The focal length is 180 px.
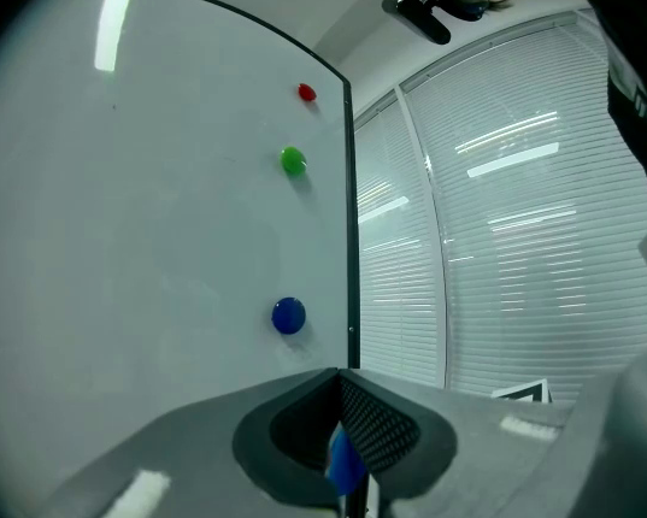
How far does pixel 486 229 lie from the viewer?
0.40 metres

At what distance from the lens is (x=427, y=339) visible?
0.49 m

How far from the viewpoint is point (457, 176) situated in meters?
0.47

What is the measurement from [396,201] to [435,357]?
56.7cm

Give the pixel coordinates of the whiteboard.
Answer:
[131, 235]

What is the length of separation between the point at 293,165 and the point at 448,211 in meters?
0.54

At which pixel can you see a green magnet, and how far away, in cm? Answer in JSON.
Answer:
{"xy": [292, 162], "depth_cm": 15.4}

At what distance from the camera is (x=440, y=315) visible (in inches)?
18.24

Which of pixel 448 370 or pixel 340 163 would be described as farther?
pixel 448 370

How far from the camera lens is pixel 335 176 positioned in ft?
0.68

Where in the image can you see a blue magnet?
(287, 316)

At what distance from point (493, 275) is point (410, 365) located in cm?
39.4

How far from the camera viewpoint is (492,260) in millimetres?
375

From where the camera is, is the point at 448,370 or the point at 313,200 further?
the point at 448,370

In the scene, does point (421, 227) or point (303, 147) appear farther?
point (421, 227)

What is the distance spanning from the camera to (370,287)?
2.343 ft

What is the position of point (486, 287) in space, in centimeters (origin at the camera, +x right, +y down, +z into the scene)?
(43.5, 6.8, 37.8)

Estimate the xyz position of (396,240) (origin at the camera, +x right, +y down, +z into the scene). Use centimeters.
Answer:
(26.9, -7.2, 63.8)

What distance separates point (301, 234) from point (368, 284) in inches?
24.01

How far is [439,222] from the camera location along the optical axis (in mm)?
511

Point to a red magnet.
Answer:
[306,93]
